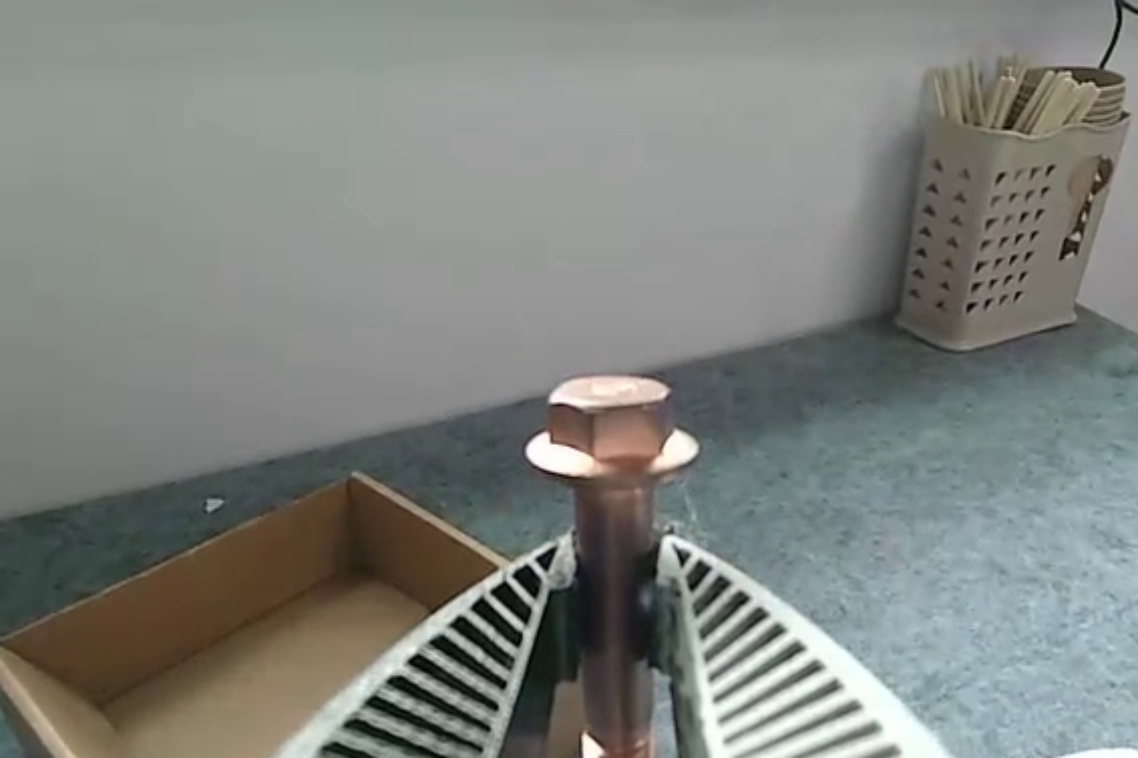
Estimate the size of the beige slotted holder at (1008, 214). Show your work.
Actual size ≈ 15.5 cm
Opposite edges: (995, 342), (1025, 135)
Size in pixels = √((1025 − 995)² + (342 − 135)²) = 209 px
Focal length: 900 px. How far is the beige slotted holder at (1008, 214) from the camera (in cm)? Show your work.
Distance from the camera = focal length × actual size ÷ size in pixels = 900 × 15.5 ÷ 209 = 66.7 cm
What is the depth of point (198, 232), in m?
0.435
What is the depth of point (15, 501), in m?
0.447
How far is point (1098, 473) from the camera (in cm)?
53.1
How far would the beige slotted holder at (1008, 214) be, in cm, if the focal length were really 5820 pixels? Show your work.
Distance from the camera = focal length × actual size ÷ size in pixels = 5820 × 15.5 ÷ 209 = 431.6 cm
